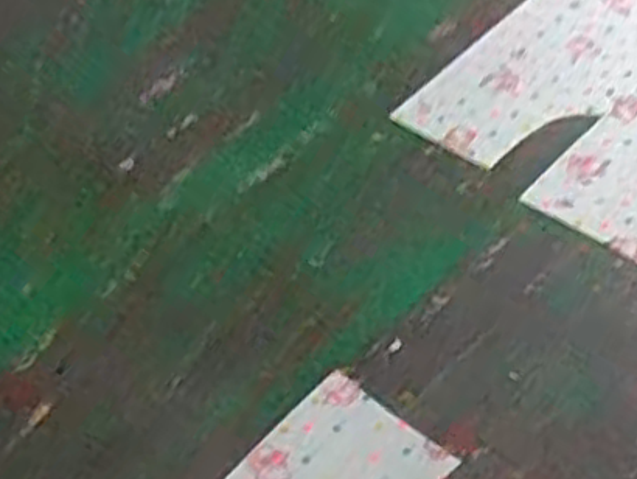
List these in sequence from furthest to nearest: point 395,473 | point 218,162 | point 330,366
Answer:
point 218,162
point 330,366
point 395,473

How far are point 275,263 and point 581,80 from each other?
32.4 centimetres

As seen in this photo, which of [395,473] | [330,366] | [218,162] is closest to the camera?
[395,473]

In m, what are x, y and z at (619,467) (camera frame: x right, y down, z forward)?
(0.192, 0.146, 0.614)

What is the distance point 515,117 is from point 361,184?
0.150 meters

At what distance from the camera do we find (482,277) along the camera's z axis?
0.739m

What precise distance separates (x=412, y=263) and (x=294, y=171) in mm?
138

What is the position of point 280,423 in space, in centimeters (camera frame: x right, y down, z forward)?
(-2.5, 12.5, 67.8)

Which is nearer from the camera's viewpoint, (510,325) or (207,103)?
(510,325)

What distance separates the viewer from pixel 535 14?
0.931 meters

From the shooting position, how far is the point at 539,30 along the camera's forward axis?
0.919 m

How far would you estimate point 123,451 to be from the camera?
711 millimetres

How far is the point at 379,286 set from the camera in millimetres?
745

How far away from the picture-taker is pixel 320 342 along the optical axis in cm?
73.0

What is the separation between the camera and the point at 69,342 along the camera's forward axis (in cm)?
76.2

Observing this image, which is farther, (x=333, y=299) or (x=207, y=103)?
(x=207, y=103)

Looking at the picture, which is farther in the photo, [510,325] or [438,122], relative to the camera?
[438,122]

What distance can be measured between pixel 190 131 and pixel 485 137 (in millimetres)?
257

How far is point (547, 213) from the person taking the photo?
766 mm

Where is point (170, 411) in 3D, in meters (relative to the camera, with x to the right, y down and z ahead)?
(-0.104, 0.122, 0.722)

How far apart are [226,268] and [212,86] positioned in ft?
0.685

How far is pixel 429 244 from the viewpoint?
2.520 ft

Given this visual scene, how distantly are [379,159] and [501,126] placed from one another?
4.31 inches
